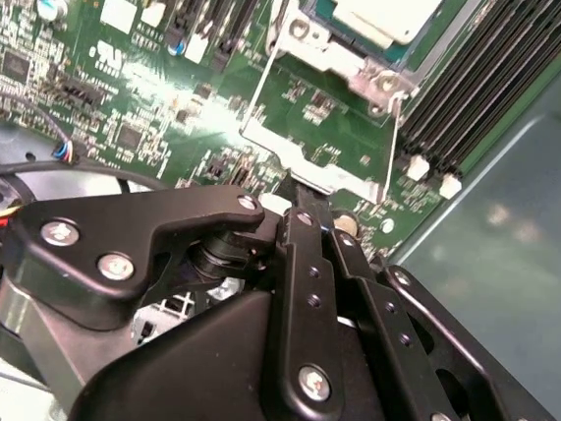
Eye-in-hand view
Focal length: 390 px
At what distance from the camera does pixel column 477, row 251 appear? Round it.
21 centimeters
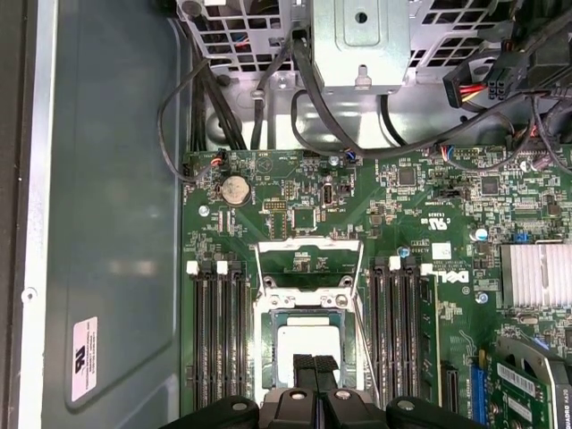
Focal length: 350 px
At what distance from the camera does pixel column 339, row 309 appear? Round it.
24 centimeters
